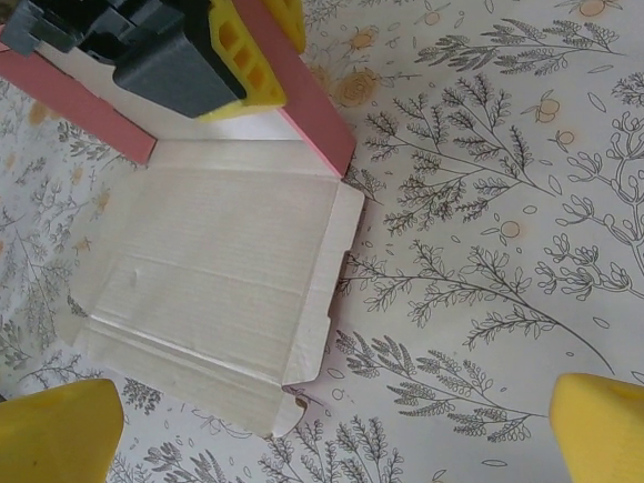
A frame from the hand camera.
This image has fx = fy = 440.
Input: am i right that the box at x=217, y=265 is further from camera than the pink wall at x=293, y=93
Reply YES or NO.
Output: YES.
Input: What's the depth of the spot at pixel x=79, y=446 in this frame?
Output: 8.2 centimeters.
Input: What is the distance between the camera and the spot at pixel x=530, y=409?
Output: 19.7 centimeters.
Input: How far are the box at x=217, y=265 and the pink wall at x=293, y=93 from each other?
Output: 13.3 centimeters.
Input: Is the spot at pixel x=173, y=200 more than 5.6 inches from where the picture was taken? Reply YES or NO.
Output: YES.
